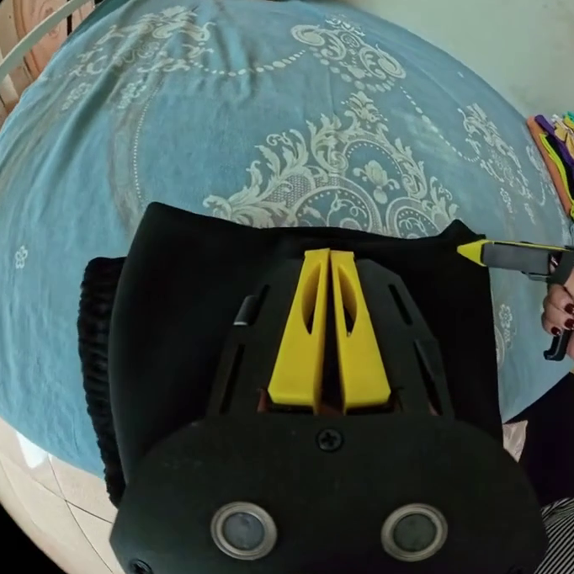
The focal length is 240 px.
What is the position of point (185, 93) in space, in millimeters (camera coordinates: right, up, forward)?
(-154, 256, 243)

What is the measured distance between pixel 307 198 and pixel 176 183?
147 millimetres

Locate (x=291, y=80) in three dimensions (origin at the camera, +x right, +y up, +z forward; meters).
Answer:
(-0.007, 0.316, 0.279)

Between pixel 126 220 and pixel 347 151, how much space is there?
0.28 meters

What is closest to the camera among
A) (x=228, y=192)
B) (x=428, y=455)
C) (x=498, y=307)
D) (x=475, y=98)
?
(x=428, y=455)

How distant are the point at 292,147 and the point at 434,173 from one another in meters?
0.24

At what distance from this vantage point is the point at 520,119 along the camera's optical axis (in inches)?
19.94

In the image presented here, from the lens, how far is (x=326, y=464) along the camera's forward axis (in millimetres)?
47

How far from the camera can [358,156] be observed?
27.8 cm

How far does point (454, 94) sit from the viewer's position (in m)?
0.38

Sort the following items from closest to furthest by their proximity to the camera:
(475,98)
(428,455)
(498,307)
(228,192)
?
(428,455)
(228,192)
(498,307)
(475,98)

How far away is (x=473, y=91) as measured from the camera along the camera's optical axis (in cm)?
41.7

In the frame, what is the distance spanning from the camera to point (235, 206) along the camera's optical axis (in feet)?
0.77

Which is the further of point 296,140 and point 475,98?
point 475,98

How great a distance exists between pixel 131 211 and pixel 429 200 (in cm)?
38.6

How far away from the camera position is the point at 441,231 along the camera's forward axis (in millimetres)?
286

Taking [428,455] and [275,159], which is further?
[275,159]

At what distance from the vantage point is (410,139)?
1.009 ft

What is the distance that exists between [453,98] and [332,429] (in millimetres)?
723

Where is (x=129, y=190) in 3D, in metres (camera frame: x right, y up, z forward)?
(-0.176, 0.097, 0.215)

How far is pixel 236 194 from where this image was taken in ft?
0.78

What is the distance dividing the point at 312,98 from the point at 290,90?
0.04 m
